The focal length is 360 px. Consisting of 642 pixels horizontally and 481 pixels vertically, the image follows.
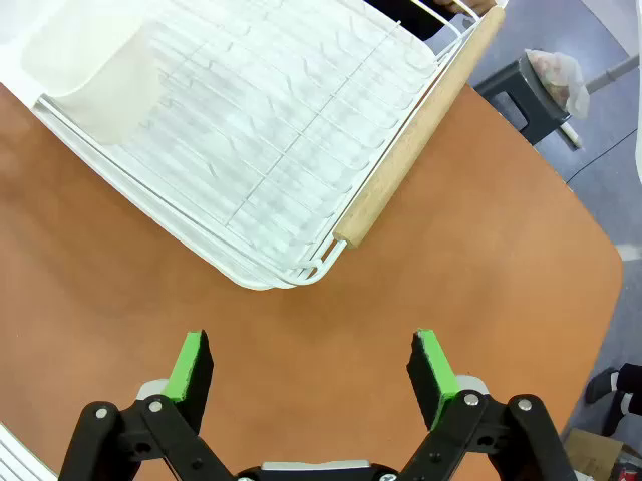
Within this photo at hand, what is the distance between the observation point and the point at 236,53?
31.7cm

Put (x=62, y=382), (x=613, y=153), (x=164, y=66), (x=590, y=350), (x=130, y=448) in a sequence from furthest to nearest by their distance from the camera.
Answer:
(x=613, y=153), (x=590, y=350), (x=164, y=66), (x=62, y=382), (x=130, y=448)

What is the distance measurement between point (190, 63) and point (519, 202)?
36.9 centimetres

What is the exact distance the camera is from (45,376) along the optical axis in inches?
9.95

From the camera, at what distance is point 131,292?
28.0 cm

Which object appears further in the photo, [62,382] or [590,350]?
[590,350]

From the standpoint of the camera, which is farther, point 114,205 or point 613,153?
point 613,153

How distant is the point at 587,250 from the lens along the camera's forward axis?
361 millimetres

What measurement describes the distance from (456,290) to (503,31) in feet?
5.570

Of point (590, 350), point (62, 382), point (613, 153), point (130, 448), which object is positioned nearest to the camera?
point (130, 448)

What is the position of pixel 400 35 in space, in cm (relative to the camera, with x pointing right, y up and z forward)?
(8.5, 22.8, 33.9)

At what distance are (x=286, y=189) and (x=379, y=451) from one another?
0.248 metres

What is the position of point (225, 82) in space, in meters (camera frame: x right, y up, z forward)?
(-0.091, 0.156, 0.311)

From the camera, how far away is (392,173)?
0.574 feet

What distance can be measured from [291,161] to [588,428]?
5.806 ft

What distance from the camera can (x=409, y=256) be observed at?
32.1 centimetres

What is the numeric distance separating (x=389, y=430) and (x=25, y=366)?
35.1 cm

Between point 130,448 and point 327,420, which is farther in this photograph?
point 327,420

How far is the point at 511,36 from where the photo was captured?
1.392 m

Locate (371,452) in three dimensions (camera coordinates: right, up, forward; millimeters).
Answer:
(45, -186, 291)

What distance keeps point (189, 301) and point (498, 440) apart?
257 millimetres

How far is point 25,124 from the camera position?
279mm

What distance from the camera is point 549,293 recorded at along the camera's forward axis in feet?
1.121
